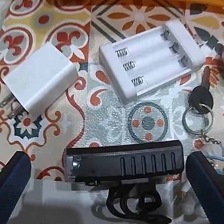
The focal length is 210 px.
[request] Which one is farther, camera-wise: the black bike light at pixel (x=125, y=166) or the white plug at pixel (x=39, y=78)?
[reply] The white plug.
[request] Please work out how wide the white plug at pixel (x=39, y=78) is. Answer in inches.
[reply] Around 1.8 in.
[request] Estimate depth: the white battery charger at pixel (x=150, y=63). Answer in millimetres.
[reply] Around 158 mm.
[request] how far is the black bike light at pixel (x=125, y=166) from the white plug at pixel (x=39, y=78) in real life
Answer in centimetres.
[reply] Around 8.2 cm.
